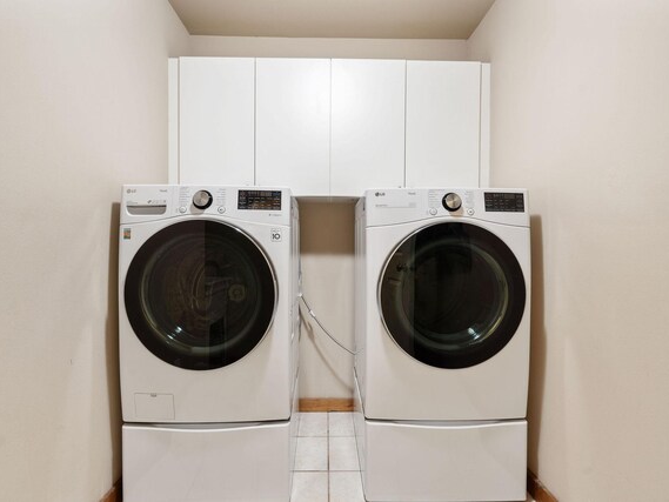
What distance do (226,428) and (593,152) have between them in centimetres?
164

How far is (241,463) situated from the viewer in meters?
1.47

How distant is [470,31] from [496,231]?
151 cm

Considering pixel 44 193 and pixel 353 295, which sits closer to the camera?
pixel 44 193

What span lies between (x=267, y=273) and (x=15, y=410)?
0.82 m

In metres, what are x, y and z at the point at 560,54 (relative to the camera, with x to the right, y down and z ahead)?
(0.85, -0.74, 1.43)

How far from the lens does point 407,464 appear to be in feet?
4.90

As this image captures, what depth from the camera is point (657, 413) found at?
3.37ft

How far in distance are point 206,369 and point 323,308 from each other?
1.05 metres

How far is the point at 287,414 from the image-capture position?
1488 mm

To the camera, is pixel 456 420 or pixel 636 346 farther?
pixel 456 420

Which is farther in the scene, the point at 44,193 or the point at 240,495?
the point at 240,495

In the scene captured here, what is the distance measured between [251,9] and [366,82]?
0.75 metres

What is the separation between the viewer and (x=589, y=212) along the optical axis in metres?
1.27

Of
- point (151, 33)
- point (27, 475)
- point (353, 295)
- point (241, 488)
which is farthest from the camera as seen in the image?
point (353, 295)

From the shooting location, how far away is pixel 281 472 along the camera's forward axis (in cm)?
148

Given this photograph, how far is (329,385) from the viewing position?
2416mm

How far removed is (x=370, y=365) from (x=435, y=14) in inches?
75.7

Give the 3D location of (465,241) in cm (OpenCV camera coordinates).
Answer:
(51, -4, 148)

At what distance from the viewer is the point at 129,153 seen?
1624mm

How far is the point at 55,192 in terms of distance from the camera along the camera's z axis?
1.17m

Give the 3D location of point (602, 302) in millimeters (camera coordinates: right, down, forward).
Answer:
(860, 166, 1215)

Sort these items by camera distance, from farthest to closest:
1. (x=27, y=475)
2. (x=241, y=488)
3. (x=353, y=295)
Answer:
(x=353, y=295), (x=241, y=488), (x=27, y=475)
